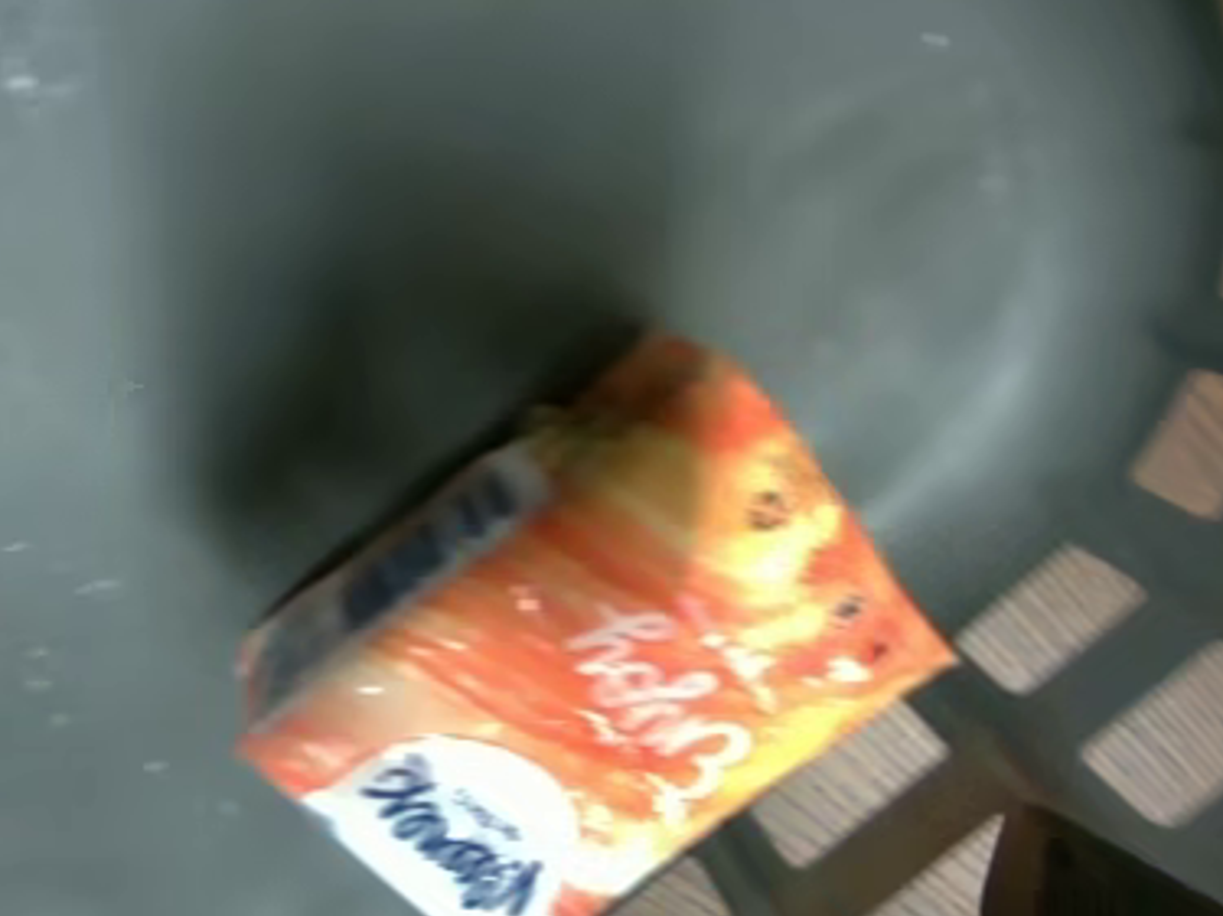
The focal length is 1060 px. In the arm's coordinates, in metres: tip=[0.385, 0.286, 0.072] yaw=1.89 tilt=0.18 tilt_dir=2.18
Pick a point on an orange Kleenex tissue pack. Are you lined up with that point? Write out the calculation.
Orange Kleenex tissue pack: pixel (621, 630)
Where the gripper would land: (410, 700)
Gap right in the image: about 0.024 m
Gap up in the image: about 0.008 m
Image right, in the arm's axes = (cos(yaw), sin(yaw)) = (cos(1.89), sin(1.89)) = (-0.314, 0.949)
Image up, in the arm's axes = (-sin(yaw), cos(yaw)) = (-0.949, -0.314)
Move = gap right * image right + gap up * image up = 0.024 * (-0.314, 0.949) + 0.008 * (-0.949, -0.314) = (-0.015, 0.020) m
Target = tip + move = (0.385, 0.286) + (-0.015, 0.020) = (0.370, 0.306) m
Length of the move = sqrt((-0.015)^2 + 0.020^2) = 0.025 m
Lined up (within 0.02 m)? 0.025 >= 0.02, so no
